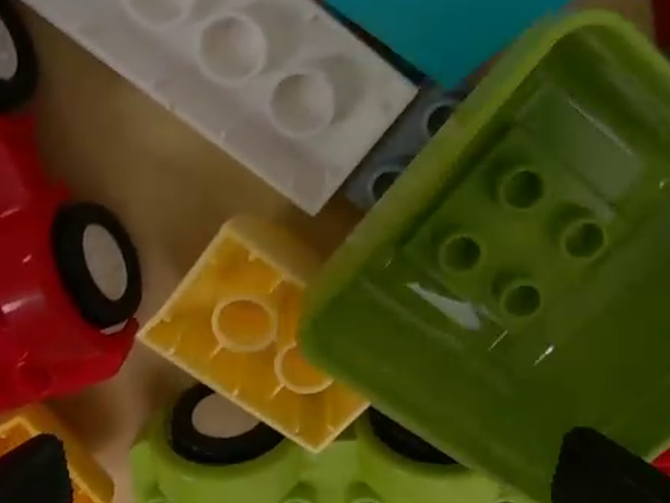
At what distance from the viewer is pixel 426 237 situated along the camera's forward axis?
4.08 inches

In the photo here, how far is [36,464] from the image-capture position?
0.082m

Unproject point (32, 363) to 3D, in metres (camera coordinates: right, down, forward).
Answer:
(-0.064, 0.024, 0.122)

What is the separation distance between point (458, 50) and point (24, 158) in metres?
0.084

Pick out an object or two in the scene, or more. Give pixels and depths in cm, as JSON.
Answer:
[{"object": "yellow brick", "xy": [247, 320], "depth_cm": 11.9}]

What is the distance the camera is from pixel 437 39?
101mm

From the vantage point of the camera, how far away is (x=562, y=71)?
9.2 cm

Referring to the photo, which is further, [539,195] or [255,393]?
[255,393]

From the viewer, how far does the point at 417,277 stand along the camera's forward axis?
106mm

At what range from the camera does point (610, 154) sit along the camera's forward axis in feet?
0.322

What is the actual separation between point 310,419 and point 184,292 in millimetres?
37

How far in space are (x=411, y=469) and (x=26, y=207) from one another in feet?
0.319

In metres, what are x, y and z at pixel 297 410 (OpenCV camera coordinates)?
(-0.008, 0.033, 0.123)

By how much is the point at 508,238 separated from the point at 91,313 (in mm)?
83

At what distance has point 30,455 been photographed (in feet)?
0.268

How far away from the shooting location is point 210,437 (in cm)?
14.0
